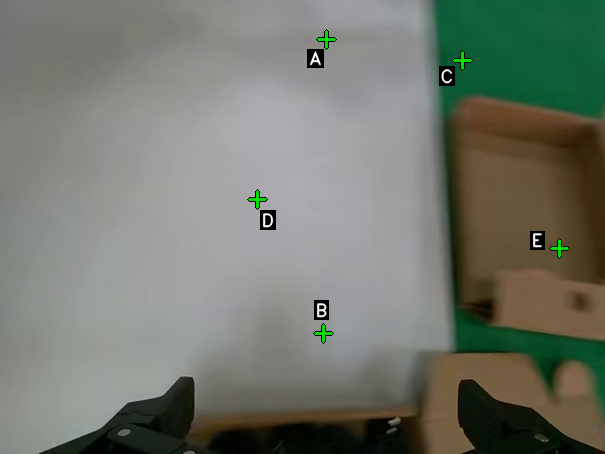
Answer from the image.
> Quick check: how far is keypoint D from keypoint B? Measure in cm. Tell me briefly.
My estimate is 14.8 centimetres.
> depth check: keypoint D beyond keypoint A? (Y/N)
N
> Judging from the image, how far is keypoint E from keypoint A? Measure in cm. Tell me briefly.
About 38.4 centimetres, straight-line.
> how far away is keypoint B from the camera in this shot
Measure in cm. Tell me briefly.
About 34.0 centimetres.
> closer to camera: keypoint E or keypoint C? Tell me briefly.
Keypoint E is nearer.
